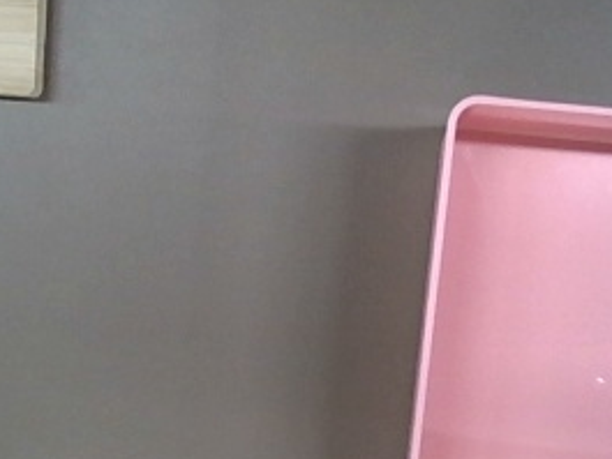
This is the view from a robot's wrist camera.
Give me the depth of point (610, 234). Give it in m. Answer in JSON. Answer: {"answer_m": 0.544}
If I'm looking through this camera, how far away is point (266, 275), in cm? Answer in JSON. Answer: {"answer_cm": 55.5}
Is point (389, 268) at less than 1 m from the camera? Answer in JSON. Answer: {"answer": true}
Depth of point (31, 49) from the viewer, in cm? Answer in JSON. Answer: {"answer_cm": 53.7}
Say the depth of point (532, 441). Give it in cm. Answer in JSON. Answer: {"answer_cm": 55.5}
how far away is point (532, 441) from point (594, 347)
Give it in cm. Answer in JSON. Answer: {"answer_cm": 7.0}
